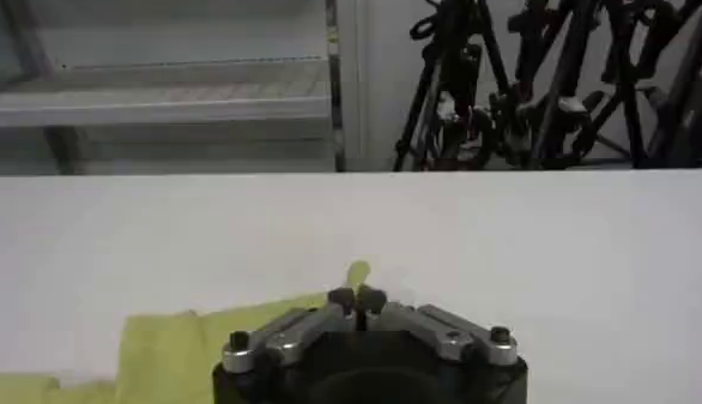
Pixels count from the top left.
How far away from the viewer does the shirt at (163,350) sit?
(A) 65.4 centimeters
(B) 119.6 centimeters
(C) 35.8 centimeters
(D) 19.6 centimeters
(D) 19.6 centimeters
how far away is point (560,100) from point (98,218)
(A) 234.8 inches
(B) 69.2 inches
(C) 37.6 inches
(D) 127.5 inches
(C) 37.6 inches
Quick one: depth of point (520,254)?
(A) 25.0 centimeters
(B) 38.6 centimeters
(A) 25.0 centimeters
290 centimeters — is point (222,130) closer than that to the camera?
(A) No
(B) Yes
(B) Yes
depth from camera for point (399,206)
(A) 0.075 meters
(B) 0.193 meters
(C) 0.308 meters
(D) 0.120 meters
(C) 0.308 meters
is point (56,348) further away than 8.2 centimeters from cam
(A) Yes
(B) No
(A) Yes
